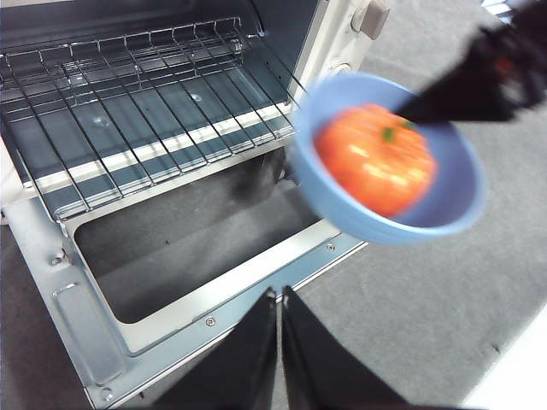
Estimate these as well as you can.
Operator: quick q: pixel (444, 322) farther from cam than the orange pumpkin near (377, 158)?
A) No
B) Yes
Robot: B
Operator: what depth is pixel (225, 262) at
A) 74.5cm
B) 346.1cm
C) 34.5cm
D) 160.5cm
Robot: C
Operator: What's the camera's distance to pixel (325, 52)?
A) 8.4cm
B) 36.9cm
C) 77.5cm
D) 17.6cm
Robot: B
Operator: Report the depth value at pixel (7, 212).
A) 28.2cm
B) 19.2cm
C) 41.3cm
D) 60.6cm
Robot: A
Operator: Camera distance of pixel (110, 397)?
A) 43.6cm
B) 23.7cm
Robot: B
